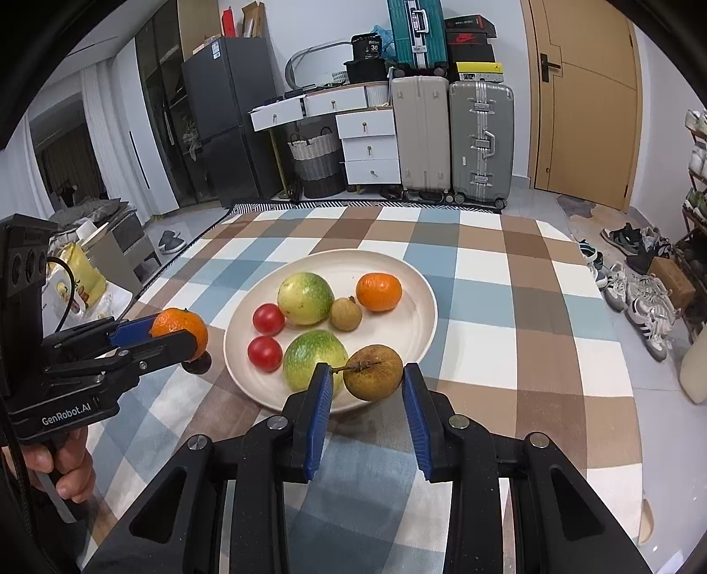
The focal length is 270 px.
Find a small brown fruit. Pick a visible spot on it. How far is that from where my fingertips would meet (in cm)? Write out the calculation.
Where the fingertips would meet: pixel (368, 380), depth ≈ 12.9 cm
Small brown fruit: pixel (374, 372), depth ≈ 11.2 cm
Forward = object depth − fingertip depth = 11.2 − 12.9 = -1.7 cm
Right of the fingertips ≈ 0.2 cm
Down from the fingertips ≈ -0.9 cm
Distance = √(forward² + right² + down²) = √((-1.7)² + 0.2² + (-0.9)²) = 1.9 cm
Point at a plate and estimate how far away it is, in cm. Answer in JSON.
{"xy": [416, 309], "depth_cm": 25.0}
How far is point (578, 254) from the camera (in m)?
0.294
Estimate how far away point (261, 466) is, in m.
0.060
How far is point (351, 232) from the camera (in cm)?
39.5
